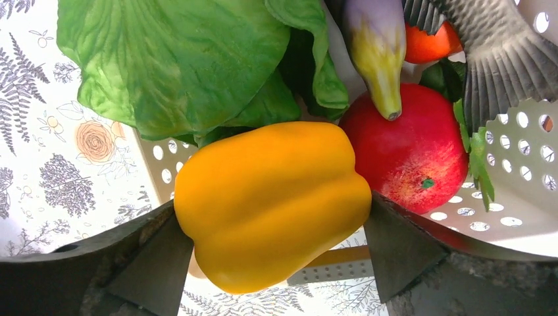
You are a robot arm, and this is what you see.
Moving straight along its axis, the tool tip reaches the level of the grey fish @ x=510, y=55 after 4 cm.
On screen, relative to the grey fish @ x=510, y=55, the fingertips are lower.
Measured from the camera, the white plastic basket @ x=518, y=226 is 14 cm away.
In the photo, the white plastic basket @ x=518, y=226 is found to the right of the gripper.
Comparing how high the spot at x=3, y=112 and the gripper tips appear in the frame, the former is higher.
